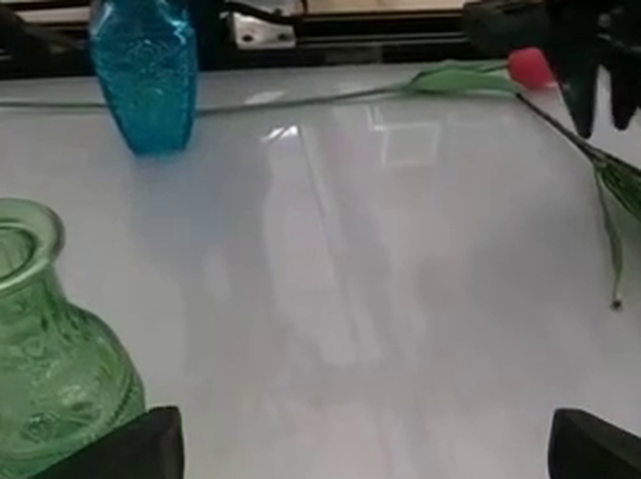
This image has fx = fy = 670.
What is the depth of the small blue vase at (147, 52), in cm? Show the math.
Real size ≈ 6.6 cm
Edge pixels: (92, 52), (195, 52)
Size in the image = 195 − 92 = 103 px
Depth = focal length × real size ÷ size in the image = 670 × 6.6 ÷ 103 = 42.9 cm
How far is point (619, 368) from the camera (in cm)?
35.9
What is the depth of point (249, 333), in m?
0.374
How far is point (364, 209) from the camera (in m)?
0.454
